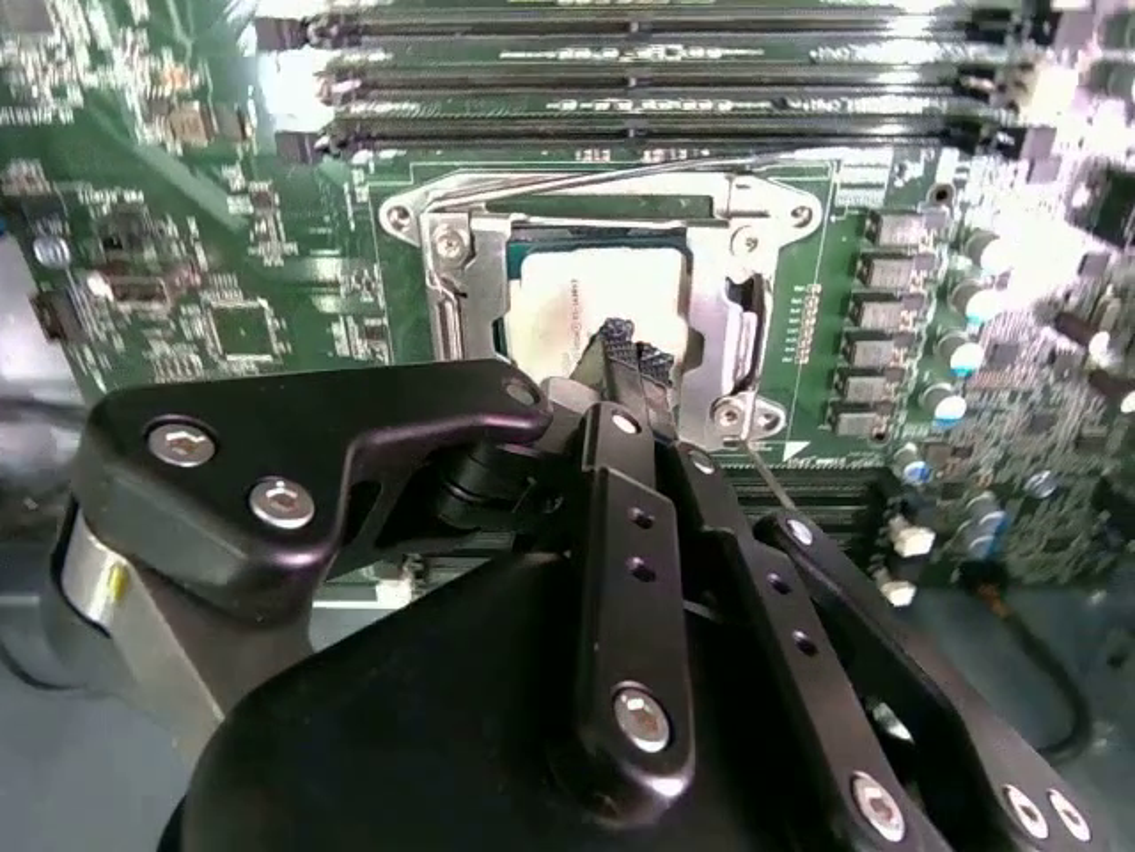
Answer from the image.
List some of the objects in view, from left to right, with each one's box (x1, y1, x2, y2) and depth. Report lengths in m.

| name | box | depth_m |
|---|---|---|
| green motherboard | [0, 0, 1135, 584] | 0.165 |
| silver cylindrical capacitor | [32, 234, 71, 270] | 0.170 |
| black memory slot | [277, 114, 995, 162] | 0.153 |
| black memory slot | [321, 62, 958, 106] | 0.145 |
| metal cpu socket bracket | [380, 158, 825, 449] | 0.162 |
| silver cylindrical capacitor | [892, 444, 933, 485] | 0.191 |
| silver cylindrical capacitor | [920, 383, 967, 426] | 0.180 |
| silver cylindrical capacitor | [936, 330, 984, 378] | 0.172 |
| silver cylindrical capacitor | [951, 279, 1004, 325] | 0.165 |
| silver cylindrical capacitor | [959, 524, 997, 559] | 0.204 |
| silver cylindrical capacitor | [965, 229, 1014, 275] | 0.159 |
| silver cylindrical capacitor | [967, 492, 1007, 534] | 0.200 |
| silver cylindrical capacitor | [1023, 470, 1059, 501] | 0.200 |

